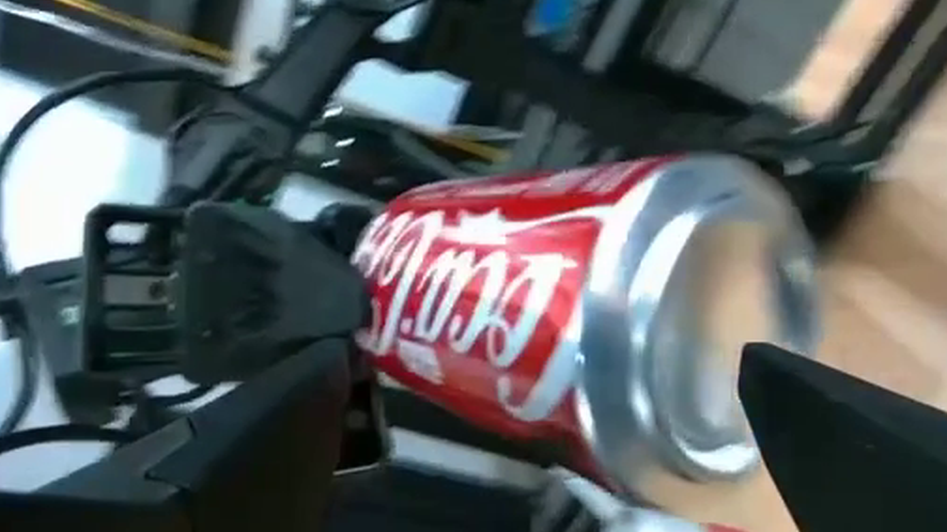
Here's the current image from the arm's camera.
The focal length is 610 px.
how to center the jaws on the red cola can at [551, 284]? left or right, up or down, how much
A rough figure will do. Don't use digits. left zero centimetres, then up one centimetre
What direction, left or right, puts the gripper in line with the silver lid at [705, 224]? right
The red cola can at [551, 284]: how far in front of the fingers, along the direction the hand points? A rough figure will do. Don't use digits. one centimetre
up or down in the cam view to aim at the silver lid up
